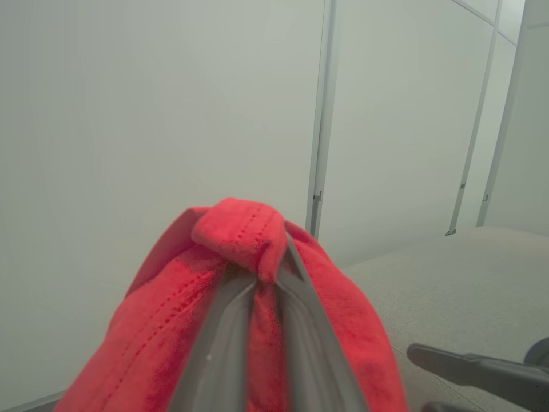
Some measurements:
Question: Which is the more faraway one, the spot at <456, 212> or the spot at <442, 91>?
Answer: the spot at <456, 212>

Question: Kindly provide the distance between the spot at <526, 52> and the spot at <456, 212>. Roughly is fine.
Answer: 78 cm

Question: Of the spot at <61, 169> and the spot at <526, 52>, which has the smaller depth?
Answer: the spot at <61, 169>

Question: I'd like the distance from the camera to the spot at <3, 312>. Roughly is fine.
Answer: 51 cm

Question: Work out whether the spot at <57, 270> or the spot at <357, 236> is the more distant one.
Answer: the spot at <357, 236>

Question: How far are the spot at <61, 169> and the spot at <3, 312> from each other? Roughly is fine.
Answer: 30 cm

